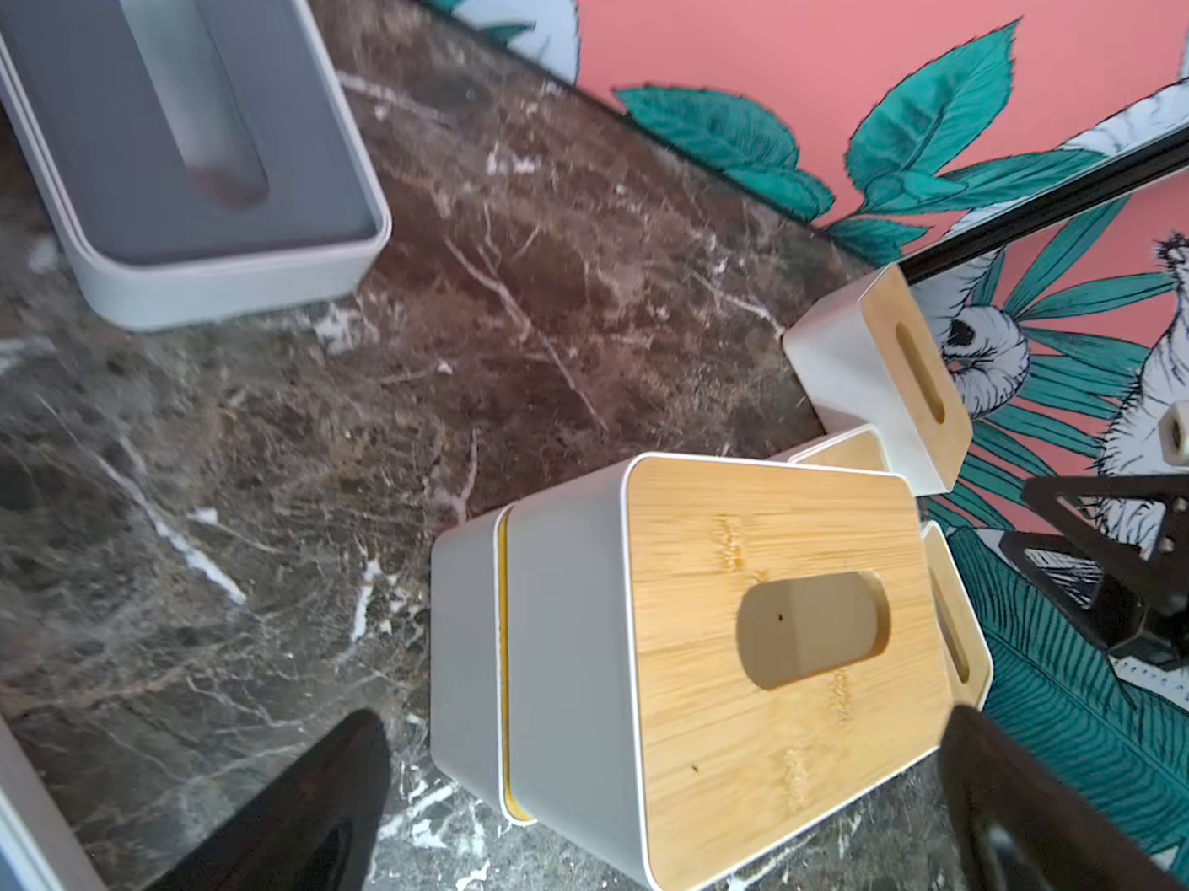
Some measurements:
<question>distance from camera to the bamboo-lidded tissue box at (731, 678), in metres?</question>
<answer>0.202 m</answer>
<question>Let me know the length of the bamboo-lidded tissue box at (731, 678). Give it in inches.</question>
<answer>8.7 in</answer>
